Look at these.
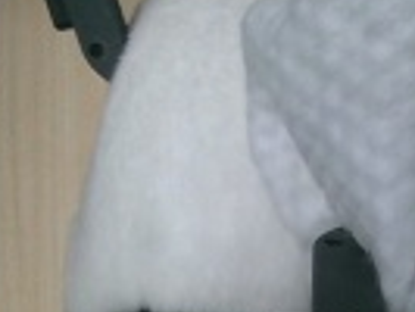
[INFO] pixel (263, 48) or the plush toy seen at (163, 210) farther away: the plush toy seen at (163, 210)
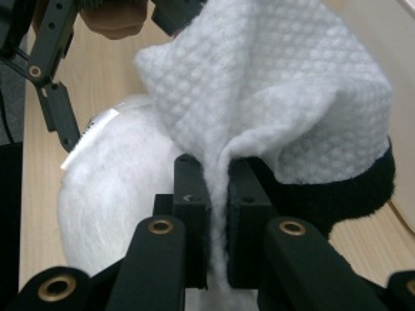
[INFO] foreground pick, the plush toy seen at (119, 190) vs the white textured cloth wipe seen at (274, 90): the white textured cloth wipe
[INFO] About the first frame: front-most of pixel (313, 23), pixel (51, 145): pixel (313, 23)
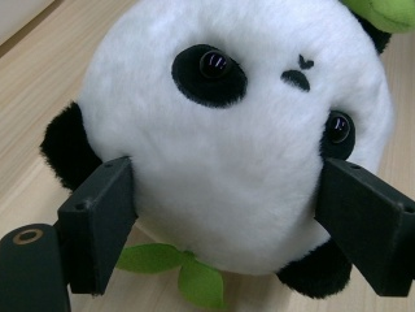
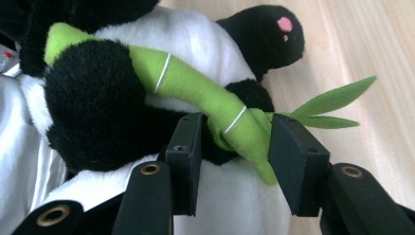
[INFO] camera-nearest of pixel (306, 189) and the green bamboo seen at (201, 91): pixel (306, 189)
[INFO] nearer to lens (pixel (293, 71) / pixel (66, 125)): pixel (66, 125)
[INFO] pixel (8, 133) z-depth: 29.1 cm
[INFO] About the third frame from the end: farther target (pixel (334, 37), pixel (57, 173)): pixel (57, 173)
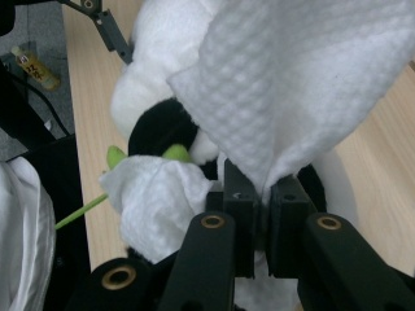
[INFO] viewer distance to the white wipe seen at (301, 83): 8.3 cm
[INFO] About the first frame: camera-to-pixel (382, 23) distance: 7.9 cm
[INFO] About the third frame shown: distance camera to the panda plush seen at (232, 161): 8.8 cm
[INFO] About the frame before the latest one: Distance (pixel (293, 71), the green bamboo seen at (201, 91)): 13.5 cm
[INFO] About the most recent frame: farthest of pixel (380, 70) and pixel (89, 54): pixel (89, 54)
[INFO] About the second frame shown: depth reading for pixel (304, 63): 10.0 cm
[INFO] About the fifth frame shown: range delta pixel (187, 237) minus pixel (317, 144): -2.0 cm
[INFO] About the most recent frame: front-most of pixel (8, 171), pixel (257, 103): pixel (257, 103)
